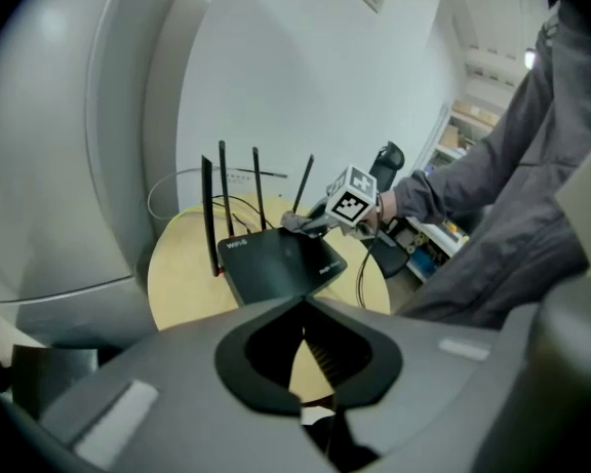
> Give the pixel coordinates of the cloth. Don't guess: give "absent" if it isn't shown.
(x=292, y=222)
> Is a router visible? (yes/no)
yes
> distance camera point (x=392, y=167)
(Unit: inches) Reply in plain English.
39.5 in, roughly.
